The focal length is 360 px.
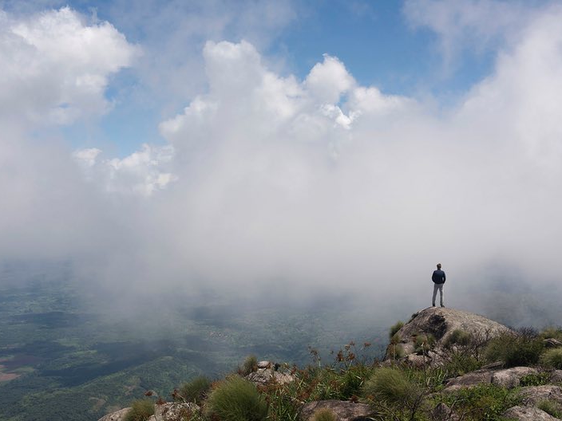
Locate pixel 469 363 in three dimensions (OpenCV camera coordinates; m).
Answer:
(8.61, 7.00, 16.92)

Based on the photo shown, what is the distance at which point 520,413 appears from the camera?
977 cm

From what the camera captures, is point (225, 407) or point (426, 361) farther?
point (426, 361)

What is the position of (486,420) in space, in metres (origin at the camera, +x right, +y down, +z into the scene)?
(5.40, 5.54, 9.74)

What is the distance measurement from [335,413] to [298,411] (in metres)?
1.17

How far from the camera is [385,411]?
9729 mm

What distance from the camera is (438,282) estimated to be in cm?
3126

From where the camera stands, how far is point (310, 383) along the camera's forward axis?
12464mm

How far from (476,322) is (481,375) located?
15.1 m

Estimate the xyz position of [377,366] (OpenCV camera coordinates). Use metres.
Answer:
(3.70, 5.99, 14.07)

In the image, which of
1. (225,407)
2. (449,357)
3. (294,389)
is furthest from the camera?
(449,357)

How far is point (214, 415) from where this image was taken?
10.5 meters

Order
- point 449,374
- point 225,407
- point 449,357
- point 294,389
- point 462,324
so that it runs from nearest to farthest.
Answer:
point 225,407 → point 294,389 → point 449,374 → point 449,357 → point 462,324

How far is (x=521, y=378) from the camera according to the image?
12.9 meters

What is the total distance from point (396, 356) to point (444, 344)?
636 centimetres

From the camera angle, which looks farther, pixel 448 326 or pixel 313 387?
pixel 448 326

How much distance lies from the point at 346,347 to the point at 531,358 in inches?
320

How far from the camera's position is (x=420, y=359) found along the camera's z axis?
61.8 feet

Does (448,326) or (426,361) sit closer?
(426,361)

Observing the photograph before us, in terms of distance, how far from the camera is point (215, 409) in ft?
35.1

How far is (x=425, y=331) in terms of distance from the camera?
2768cm

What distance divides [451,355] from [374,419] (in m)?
11.7

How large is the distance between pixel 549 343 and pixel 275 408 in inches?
655
